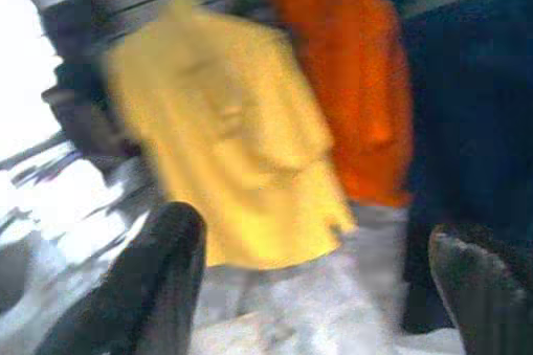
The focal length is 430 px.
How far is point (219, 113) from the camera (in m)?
0.89
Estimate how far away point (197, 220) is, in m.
0.10
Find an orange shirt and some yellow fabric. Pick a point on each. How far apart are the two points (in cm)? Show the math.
Orange shirt: pixel (345, 23), depth ≈ 91.3 cm
Yellow fabric: pixel (242, 154), depth ≈ 90.8 cm
Gap across the image ≈ 36.0 cm
Depth gap = 91.3 − 90.8 = 0.5 cm
Distance = √(gap across the image² + depth gap²) = √(36.0² + 0.5²) = 36.0 cm
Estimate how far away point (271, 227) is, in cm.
98.7
